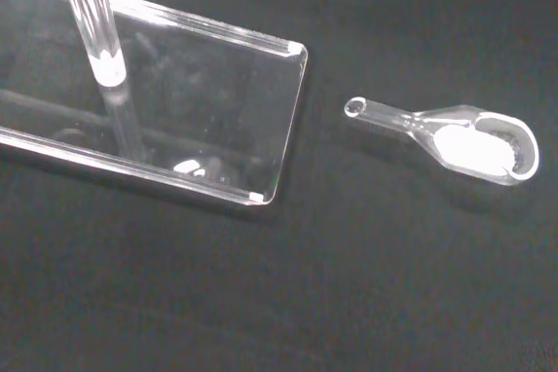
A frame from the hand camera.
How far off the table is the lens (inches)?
It's 11.6 inches up.

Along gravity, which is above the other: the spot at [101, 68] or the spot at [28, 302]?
It's the spot at [101, 68].

